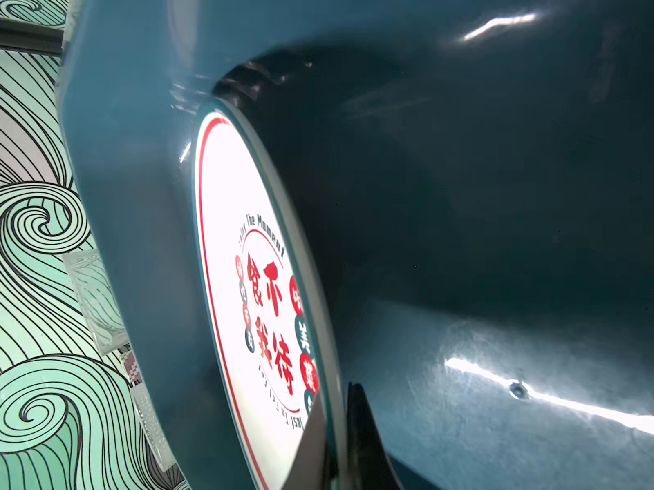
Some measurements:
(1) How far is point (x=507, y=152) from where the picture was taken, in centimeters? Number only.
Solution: 7.5
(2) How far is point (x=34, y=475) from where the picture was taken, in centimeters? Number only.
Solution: 50.5
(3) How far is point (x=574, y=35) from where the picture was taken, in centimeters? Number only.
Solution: 5.9
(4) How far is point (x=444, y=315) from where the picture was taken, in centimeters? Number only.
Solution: 10.4
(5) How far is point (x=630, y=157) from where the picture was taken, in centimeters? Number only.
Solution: 5.9
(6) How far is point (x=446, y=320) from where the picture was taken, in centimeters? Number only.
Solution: 10.4
